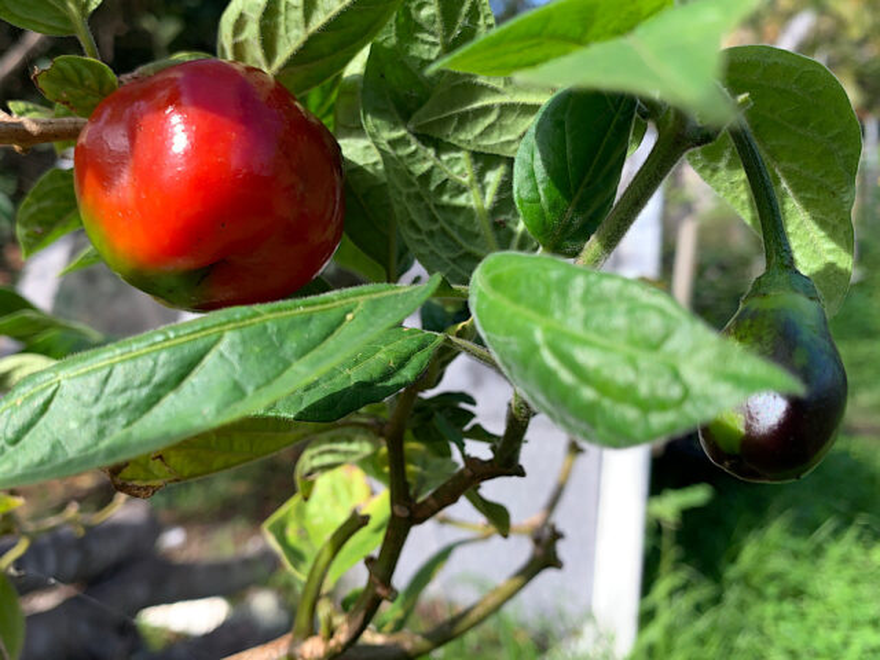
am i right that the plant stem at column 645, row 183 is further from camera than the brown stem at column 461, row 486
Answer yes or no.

No.

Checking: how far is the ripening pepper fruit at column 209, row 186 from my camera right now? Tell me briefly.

Roughly 0.183 metres from the viewpoint.

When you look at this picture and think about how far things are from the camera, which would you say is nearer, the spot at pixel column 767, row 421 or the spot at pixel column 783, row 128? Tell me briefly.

The spot at pixel column 767, row 421, it seems.

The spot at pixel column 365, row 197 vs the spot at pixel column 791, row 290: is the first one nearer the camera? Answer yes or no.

No.

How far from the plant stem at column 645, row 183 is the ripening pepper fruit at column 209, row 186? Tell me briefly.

Around 0.068 metres.

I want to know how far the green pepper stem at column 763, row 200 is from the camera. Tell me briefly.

0.180 metres, roughly.

